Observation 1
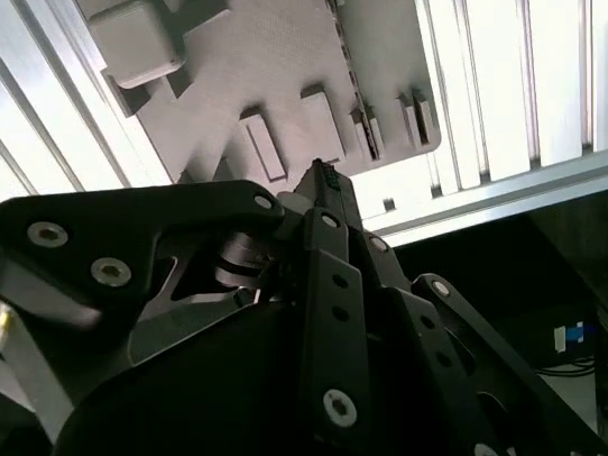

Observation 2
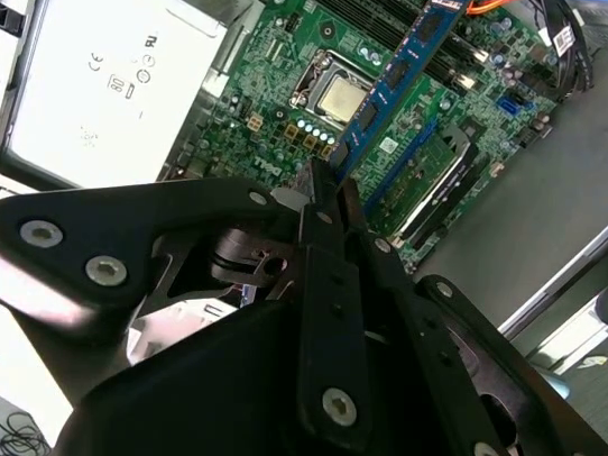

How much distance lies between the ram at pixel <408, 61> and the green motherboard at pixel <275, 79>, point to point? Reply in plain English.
Measured in 3D, the distance from the ram at pixel <408, 61> to the green motherboard at pixel <275, 79> is 22.4 centimetres.
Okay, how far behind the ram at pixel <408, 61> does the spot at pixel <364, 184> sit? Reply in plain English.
The camera's distance to the spot at pixel <364, 184> is greater than its distance to the ram at pixel <408, 61> by 25.7 centimetres.
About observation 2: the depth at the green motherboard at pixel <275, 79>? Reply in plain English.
The distance from the camera to the green motherboard at pixel <275, 79> comes out to 35.3 centimetres.
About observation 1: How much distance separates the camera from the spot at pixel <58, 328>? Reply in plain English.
The depth of the spot at pixel <58, 328> is 6.9 centimetres.
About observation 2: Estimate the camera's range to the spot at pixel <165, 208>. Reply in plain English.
The distance between the lens and the spot at pixel <165, 208> is 9.1 centimetres.
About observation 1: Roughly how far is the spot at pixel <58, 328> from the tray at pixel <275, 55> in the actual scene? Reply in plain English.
distance from the spot at pixel <58, 328> to the tray at pixel <275, 55> is roughly 26.8 centimetres
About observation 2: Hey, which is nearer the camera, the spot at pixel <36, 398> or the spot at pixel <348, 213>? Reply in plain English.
Measured from the camera, the closer of the spot at pixel <36, 398> and the spot at pixel <348, 213> is the spot at pixel <36, 398>.
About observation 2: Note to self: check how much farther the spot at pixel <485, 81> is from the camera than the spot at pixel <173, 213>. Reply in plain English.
Along the optical axis, the spot at pixel <485, 81> is offset behind the spot at pixel <173, 213> by 26.4 centimetres.
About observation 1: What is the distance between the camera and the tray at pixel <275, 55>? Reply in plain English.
The tray at pixel <275, 55> sits 30.1 centimetres from the camera.
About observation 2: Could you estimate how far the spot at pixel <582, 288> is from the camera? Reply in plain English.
The range from the camera to the spot at pixel <582, 288> is 26.8 centimetres.
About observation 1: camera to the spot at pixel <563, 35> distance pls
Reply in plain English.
The distance from the camera to the spot at pixel <563, 35> comes out to 30.1 centimetres.
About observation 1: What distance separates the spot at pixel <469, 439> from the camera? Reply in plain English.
The camera sees the spot at pixel <469, 439> at a depth of 6.9 centimetres.
